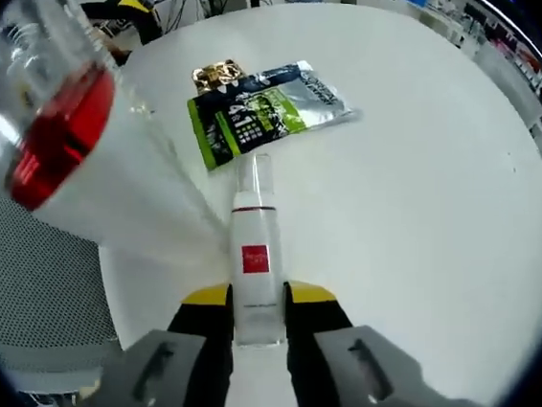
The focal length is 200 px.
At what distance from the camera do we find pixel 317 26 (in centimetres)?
28.0

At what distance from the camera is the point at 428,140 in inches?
6.36

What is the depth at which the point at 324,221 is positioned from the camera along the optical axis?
0.139 metres

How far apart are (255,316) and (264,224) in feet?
0.172

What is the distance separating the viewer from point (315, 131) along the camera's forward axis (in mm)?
167

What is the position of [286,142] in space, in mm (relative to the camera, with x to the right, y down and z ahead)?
(14, -52, 165)

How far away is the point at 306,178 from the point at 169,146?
13.3 cm

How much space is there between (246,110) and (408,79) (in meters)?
0.250

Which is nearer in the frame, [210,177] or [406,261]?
[406,261]

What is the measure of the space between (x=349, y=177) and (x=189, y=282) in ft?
0.472

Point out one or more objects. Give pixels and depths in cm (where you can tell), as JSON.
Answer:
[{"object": "white table", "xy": [417, 186], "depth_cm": 14.4}, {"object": "gold sachet", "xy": [214, 74], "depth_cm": 21.8}, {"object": "slim white bottle", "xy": [257, 253], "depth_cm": 10.8}, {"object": "tall white bottle", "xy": [120, 186]}]

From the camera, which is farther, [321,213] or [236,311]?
[321,213]

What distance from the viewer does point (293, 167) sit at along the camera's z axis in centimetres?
15.6

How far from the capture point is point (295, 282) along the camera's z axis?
11.2 cm

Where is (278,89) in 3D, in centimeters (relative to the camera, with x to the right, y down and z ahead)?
(0.9, -12.1, 19.0)

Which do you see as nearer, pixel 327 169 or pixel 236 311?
pixel 236 311

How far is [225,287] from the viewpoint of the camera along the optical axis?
102mm

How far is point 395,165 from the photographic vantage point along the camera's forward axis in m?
0.152
